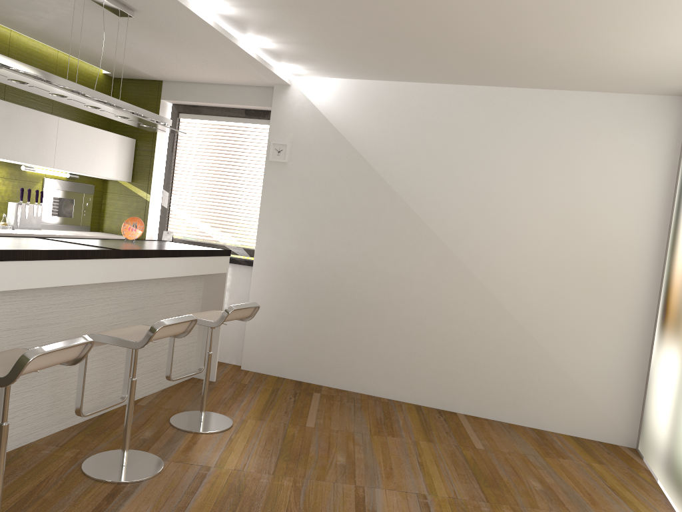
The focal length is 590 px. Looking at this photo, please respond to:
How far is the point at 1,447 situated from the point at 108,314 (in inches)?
62.4

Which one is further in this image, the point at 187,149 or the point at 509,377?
the point at 187,149

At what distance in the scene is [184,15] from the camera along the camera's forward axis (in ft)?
12.5

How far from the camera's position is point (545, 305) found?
4.81 meters

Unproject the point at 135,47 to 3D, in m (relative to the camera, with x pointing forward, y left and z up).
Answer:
(4.75, 1.65, 1.68)

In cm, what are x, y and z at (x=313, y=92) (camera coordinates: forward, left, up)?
(534, 25, 148)

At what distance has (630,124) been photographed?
462cm

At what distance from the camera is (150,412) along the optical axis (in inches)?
162

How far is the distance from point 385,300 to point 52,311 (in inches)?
107

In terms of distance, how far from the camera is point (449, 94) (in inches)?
197

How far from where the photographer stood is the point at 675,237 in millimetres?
4283

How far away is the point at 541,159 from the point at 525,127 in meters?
0.29

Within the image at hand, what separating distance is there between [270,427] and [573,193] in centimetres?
297

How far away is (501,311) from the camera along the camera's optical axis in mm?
4905

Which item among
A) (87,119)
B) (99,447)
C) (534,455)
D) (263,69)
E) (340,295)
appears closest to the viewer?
(99,447)

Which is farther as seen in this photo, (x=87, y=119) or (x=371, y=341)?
(x=87, y=119)

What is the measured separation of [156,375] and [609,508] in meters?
3.23

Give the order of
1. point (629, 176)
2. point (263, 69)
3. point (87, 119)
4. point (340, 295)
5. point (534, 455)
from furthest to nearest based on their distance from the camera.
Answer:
point (87, 119), point (340, 295), point (263, 69), point (629, 176), point (534, 455)

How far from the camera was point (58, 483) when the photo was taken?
9.62ft

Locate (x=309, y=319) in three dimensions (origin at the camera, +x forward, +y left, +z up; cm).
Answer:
(537, 29, -58)

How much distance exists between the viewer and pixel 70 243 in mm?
3683

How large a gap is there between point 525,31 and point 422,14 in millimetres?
643

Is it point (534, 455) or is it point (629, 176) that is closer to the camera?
point (534, 455)
